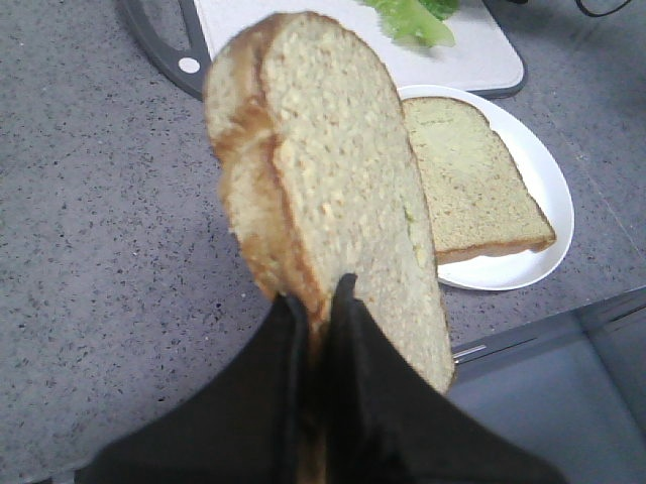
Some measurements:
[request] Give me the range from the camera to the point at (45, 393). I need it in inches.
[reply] I'd estimate 9.9 in.
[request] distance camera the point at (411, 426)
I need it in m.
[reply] 0.068 m or so.
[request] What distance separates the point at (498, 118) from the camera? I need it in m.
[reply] The depth is 0.420 m.
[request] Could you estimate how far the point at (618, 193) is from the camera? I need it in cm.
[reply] That's 43.9 cm.
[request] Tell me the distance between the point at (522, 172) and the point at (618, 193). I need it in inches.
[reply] Straight line: 3.9 in.
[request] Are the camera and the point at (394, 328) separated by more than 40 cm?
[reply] no
